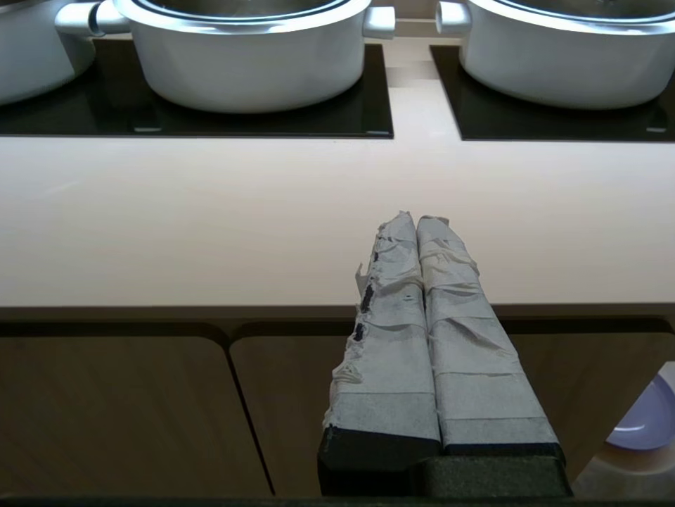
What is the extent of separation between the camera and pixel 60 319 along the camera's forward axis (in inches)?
15.10

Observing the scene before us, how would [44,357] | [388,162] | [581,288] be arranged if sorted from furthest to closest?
[388,162]
[44,357]
[581,288]

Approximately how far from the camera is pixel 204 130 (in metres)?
0.58

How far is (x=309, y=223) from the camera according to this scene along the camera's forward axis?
43.6cm

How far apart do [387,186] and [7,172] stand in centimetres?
40.8

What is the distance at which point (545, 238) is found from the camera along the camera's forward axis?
0.41 meters

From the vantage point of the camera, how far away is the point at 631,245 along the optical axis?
0.40 meters

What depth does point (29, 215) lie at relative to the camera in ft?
1.52

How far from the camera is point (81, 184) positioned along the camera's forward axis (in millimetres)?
501

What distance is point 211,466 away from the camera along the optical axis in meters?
0.55

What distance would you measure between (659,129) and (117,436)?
745 millimetres

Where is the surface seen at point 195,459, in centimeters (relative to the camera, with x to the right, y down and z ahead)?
(-16.0, 23.5, 53.3)

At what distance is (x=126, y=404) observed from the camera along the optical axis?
453 mm

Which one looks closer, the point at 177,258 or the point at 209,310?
the point at 209,310

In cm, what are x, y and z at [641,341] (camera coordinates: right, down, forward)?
(26.3, 7.6, 37.0)

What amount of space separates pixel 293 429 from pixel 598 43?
1.878 ft

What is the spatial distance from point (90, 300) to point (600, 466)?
2.326ft

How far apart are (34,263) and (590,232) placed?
0.50 metres

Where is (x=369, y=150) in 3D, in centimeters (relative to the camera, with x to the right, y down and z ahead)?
(3.9, -12.0, 53.4)

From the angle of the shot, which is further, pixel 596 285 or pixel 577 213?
pixel 577 213

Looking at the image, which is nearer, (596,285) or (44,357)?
(596,285)

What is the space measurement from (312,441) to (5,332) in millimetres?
302

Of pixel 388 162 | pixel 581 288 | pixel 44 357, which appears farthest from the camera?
pixel 388 162
